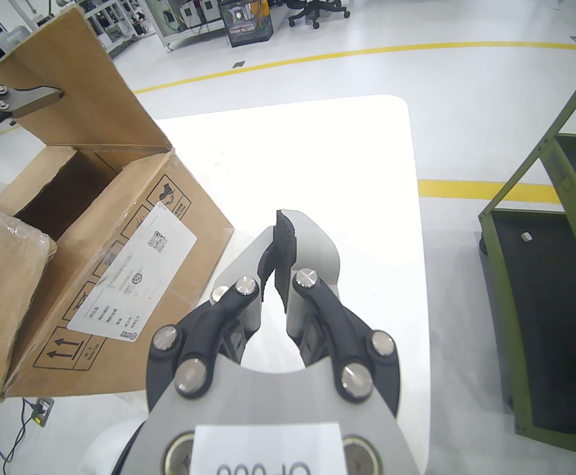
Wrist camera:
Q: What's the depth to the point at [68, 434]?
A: about 78.5 cm
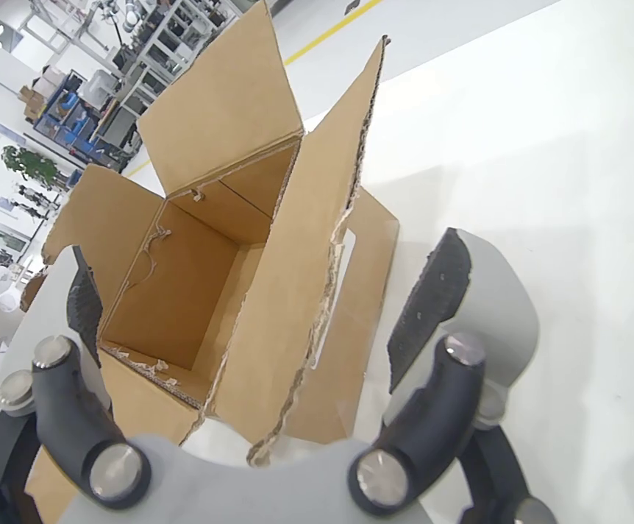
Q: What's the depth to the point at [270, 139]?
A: about 33.4 cm
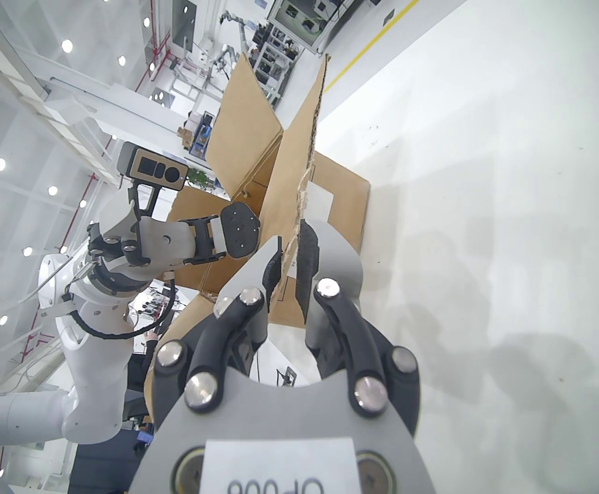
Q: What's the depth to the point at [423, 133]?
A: about 28.6 cm
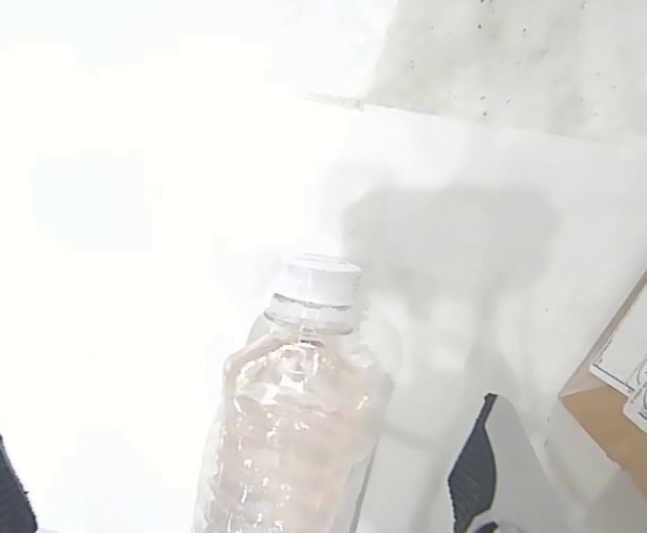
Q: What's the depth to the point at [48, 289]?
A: about 22.0 cm
